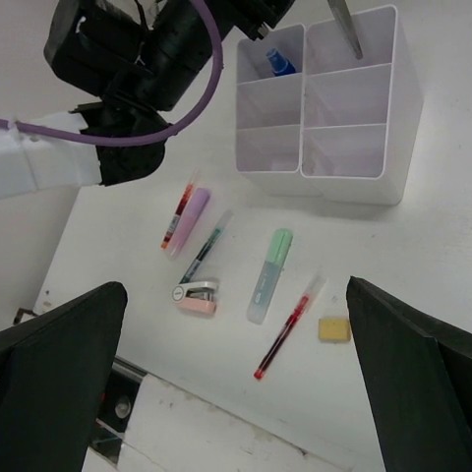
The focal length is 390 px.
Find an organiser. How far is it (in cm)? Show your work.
Location: (355, 187)
Endpoints: (236, 104), (422, 104)
Apparent span = 422 - 236 = 186 px
Real span ≈ 21.5 cm
Depth = focal length × real span / apparent span = 390 × 21.5 / 186 = 45.1 cm
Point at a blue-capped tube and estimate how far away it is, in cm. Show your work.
Location: (274, 62)
Endpoints: (266, 52), (288, 74)
Apparent span = √((288 - 266)² + (74 - 52)²) = 31 px
Real span ≈ 3.4 cm
Depth = focal length × real span / apparent span = 390 × 3.4 / 31 = 42.8 cm
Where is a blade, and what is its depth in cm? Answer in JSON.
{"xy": [346, 28], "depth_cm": 38.4}
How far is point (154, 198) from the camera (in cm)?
67.7
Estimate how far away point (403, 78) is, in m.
0.38
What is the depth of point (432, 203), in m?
0.41
